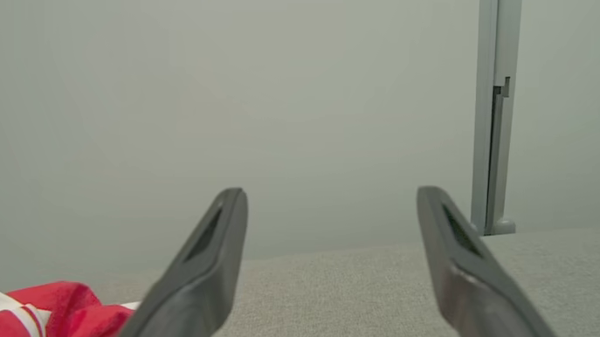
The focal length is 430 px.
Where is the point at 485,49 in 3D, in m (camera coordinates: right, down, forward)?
(0.298, -0.192, 0.658)

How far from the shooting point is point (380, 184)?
2.391 feet

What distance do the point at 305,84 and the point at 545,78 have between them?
40.1cm

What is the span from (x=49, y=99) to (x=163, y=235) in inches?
10.90

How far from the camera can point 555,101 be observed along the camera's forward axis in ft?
2.25

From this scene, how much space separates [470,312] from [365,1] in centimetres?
63.3

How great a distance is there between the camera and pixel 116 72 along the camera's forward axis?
671mm

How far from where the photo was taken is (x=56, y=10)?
25.35 inches

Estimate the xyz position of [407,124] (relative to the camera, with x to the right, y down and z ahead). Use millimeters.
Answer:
(180, -73, 695)

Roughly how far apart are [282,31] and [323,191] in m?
0.27

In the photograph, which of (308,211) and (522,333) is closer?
(522,333)

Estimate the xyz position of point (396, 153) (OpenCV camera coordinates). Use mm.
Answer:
(164, -26, 711)

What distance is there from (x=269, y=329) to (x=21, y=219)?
1.948 feet

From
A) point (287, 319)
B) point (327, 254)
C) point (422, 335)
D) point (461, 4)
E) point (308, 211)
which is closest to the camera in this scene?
point (422, 335)

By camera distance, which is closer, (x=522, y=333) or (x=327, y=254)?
(x=522, y=333)

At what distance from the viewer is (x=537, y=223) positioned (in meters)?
0.76

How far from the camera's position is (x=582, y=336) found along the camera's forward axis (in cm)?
29.0

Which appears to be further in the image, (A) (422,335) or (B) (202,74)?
(B) (202,74)

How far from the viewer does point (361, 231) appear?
758 millimetres

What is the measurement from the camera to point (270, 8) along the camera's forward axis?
64.1 cm

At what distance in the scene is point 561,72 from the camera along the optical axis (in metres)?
0.67

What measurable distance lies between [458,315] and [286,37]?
0.62 metres

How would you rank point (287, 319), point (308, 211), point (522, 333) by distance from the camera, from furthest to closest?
point (308, 211), point (287, 319), point (522, 333)
